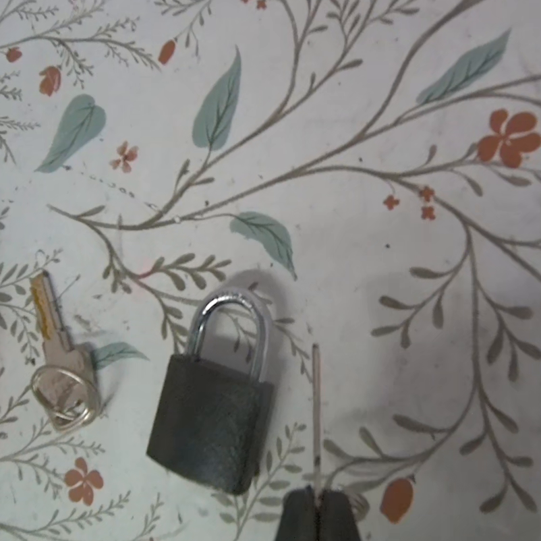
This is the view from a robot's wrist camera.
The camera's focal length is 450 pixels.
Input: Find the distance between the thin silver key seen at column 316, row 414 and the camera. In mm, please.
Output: 128 millimeters
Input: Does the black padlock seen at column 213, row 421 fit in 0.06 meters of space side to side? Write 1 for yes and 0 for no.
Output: 1
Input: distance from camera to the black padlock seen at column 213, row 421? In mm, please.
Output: 125 millimeters
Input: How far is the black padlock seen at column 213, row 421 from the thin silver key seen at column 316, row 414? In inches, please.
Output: 1.1 inches
